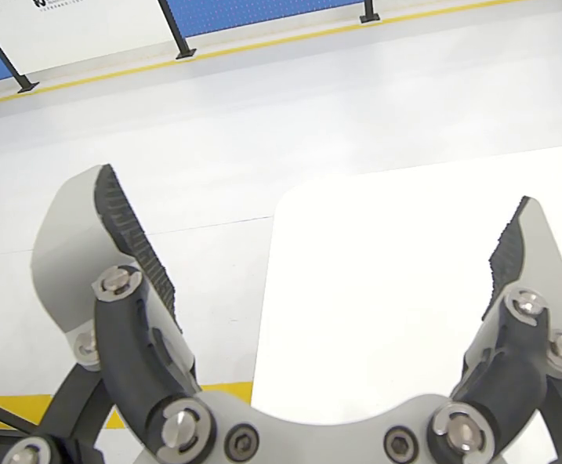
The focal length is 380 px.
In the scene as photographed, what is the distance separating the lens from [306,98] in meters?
1.980

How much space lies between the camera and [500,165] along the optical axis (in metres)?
0.442

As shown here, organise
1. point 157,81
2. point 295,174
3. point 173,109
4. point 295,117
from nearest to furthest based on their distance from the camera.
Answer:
point 295,174
point 295,117
point 173,109
point 157,81

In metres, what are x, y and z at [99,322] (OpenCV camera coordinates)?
(-0.039, 0.020, 0.088)

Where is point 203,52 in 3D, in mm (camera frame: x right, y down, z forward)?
(-588, -1338, 2719)

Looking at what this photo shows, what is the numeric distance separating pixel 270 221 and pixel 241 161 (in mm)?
427

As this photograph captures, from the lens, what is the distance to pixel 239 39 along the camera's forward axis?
106.18 inches

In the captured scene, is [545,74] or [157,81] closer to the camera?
[545,74]

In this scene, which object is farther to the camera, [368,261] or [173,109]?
[173,109]

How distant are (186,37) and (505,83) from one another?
224.8 centimetres

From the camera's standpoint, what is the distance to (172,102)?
2308 millimetres

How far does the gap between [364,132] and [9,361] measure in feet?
5.232

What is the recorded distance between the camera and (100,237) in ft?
0.323

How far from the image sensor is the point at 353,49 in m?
2.214

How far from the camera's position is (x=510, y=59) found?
5.838ft

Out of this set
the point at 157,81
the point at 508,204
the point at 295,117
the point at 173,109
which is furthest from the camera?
the point at 157,81

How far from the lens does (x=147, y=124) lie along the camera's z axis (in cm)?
220.8

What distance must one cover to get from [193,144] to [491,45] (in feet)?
5.721

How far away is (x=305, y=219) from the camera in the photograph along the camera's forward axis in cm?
46.4

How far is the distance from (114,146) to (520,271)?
7.548ft

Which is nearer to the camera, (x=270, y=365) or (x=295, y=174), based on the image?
(x=270, y=365)

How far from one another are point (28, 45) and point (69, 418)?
362.8 centimetres

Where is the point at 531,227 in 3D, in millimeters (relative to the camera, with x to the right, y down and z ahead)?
(70, -1, 99)
